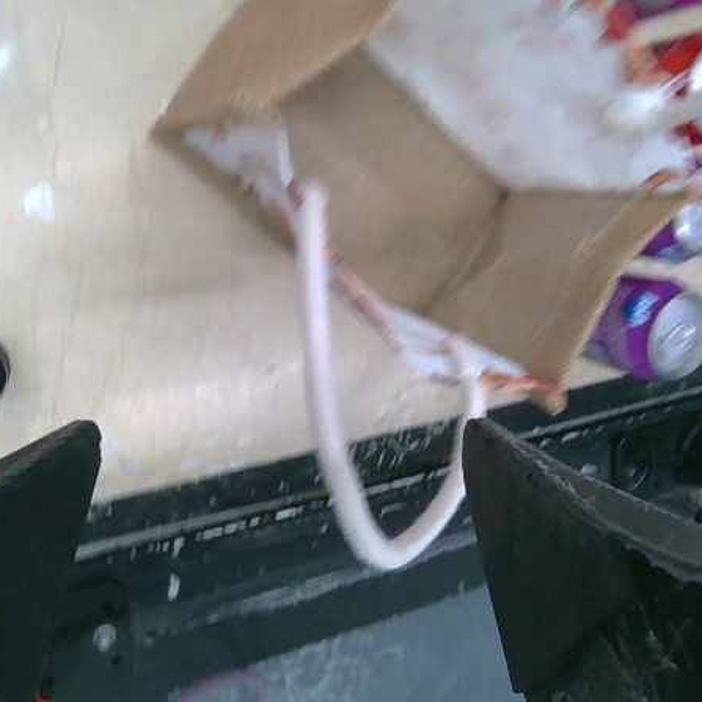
At which pixel can you see a handle, and how far away, in inches? If something is missing from the image, reply NOT_FOUND. Answer: (319, 357), 7.7 inches
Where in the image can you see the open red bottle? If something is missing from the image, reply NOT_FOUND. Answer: NOT_FOUND
